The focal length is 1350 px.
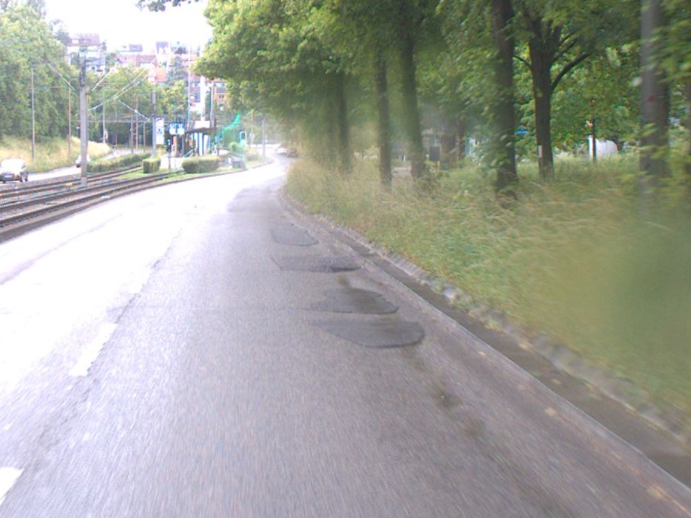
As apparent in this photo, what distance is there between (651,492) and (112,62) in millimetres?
67574

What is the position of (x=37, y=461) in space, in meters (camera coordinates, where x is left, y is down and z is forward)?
(1.60, 1.00, 7.00)

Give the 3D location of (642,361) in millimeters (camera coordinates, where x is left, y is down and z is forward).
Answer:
(-1852, 603, 8643)

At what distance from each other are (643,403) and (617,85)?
38.8m

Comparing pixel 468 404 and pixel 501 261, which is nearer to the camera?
pixel 468 404

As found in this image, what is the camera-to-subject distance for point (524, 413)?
8.49 metres

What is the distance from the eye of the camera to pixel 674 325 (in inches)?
314

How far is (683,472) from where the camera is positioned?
663 centimetres

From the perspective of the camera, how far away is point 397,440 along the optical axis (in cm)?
762

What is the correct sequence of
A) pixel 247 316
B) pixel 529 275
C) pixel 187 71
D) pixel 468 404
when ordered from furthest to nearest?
pixel 187 71 → pixel 247 316 → pixel 529 275 → pixel 468 404

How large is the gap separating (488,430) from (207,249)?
15.5 m

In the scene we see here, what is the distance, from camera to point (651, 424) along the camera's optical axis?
765 centimetres

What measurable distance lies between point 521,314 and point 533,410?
255 centimetres

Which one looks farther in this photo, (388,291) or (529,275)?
(388,291)

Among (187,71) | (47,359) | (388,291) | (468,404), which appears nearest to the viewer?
(468,404)

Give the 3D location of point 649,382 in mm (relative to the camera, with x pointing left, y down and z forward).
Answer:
(-1805, 694, 8230)

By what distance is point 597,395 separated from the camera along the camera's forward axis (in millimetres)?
8520

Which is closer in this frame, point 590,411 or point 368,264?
point 590,411

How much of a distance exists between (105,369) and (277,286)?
22.0 ft

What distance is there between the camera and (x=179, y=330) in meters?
12.4

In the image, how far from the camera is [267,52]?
3909 cm

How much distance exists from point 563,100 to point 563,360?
42.9 metres

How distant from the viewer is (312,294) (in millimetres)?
15531
